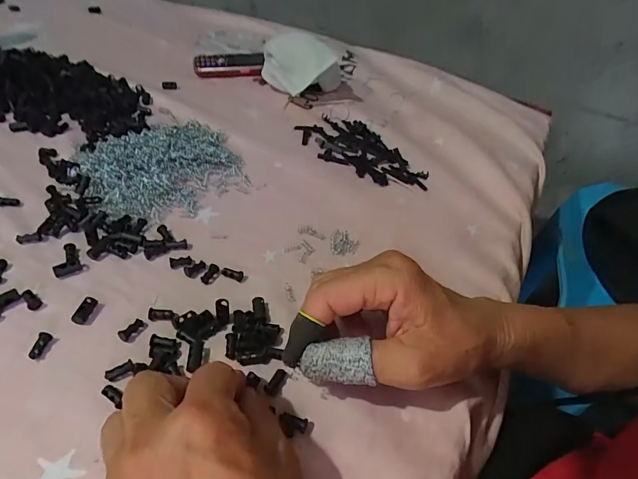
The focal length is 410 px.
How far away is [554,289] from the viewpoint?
0.653 meters

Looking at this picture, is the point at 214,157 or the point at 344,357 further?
the point at 214,157

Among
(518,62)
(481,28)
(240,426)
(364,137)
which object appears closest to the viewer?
(240,426)

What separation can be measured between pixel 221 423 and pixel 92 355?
145 millimetres

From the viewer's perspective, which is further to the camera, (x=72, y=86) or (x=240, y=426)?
(x=72, y=86)

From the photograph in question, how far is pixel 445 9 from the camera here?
66.1cm

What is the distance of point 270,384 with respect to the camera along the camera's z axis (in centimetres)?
25.5

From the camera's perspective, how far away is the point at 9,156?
0.407 meters

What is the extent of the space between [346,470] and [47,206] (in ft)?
1.063

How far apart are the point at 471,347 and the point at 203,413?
0.149 m

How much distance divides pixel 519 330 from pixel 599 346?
66 mm

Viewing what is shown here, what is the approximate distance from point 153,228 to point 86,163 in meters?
0.113

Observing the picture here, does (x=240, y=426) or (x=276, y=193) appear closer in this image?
(x=240, y=426)

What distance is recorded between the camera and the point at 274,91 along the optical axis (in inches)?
21.49

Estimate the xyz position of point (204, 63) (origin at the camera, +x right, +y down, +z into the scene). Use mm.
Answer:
(-161, -247, 573)

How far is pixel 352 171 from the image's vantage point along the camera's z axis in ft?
1.445

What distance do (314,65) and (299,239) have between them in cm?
32.8

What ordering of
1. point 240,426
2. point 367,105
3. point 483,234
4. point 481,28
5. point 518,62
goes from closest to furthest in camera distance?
1. point 240,426
2. point 483,234
3. point 367,105
4. point 481,28
5. point 518,62

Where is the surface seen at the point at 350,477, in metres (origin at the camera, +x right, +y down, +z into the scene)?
(0.017, 0.129, 0.221)

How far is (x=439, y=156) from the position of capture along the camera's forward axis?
47.5 cm

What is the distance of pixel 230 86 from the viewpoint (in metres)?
0.567

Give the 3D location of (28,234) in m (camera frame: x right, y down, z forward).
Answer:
(-0.235, -0.004, 0.330)

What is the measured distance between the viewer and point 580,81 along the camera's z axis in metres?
0.724
